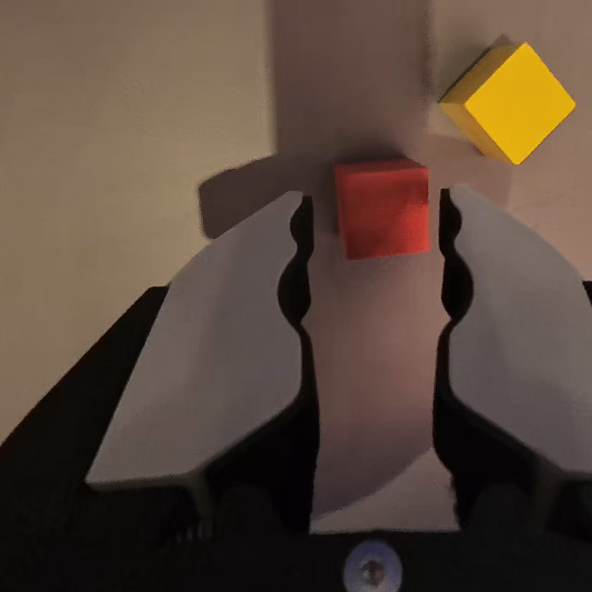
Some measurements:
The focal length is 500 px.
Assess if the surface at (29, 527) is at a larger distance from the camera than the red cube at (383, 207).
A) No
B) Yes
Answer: A
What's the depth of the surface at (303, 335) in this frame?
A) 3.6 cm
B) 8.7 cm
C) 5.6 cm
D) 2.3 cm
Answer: B
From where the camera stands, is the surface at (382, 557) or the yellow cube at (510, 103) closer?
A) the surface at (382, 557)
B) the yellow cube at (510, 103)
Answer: A
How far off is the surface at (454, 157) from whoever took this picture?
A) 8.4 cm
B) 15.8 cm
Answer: B
